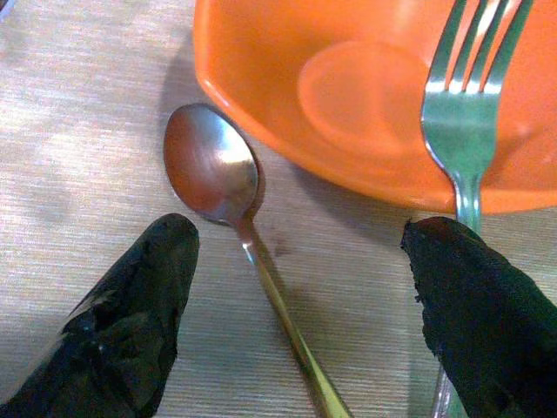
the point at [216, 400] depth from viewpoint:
12.3 cm.
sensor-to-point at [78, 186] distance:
15.6 cm.
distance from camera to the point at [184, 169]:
15.7 cm.
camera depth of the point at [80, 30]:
19.8 cm.
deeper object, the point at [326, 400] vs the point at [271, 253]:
The point at [271, 253].
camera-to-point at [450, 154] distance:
13.2 cm.
